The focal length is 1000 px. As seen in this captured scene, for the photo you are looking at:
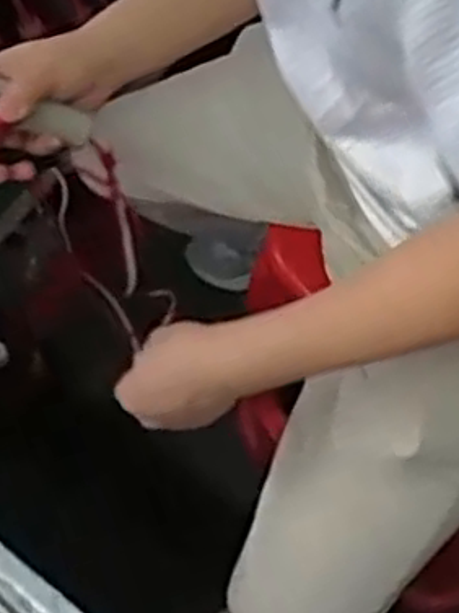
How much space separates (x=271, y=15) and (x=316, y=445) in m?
0.30

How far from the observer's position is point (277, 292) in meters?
0.90

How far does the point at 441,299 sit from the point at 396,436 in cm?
12.7

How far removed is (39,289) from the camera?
1.40 metres

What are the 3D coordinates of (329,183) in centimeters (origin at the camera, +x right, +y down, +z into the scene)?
(7.8, -9.5, 76.5)

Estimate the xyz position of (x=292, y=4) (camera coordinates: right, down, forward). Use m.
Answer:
(0.040, -0.191, 0.625)

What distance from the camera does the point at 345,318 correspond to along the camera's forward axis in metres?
0.64

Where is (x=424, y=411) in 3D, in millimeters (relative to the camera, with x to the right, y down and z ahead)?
(136, 73, 698)

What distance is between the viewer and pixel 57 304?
1401 millimetres

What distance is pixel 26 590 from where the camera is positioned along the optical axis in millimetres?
606

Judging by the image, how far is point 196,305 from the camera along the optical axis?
153.8 cm

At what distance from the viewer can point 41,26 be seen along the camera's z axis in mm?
1267

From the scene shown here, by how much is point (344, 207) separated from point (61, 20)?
65.9 centimetres

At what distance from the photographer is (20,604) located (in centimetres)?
60.3

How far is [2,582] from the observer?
61.1cm

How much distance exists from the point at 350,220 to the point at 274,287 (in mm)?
164
